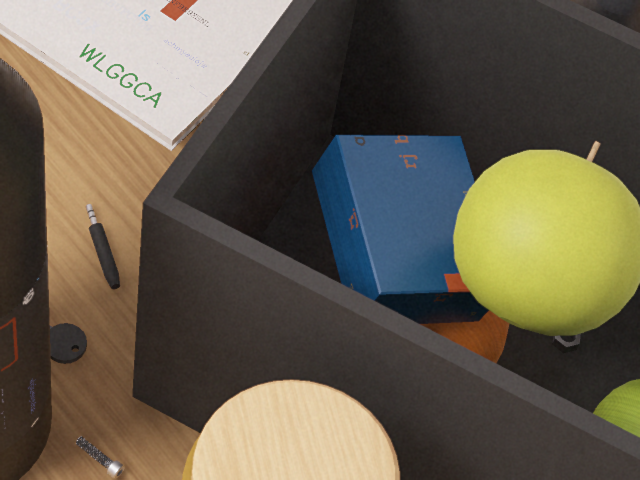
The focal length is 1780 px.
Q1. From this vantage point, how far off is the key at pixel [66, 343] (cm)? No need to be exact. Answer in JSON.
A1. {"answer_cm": 88}

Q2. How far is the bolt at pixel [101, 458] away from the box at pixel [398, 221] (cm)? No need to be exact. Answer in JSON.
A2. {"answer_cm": 19}

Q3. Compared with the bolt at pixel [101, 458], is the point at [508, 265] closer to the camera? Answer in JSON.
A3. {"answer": true}

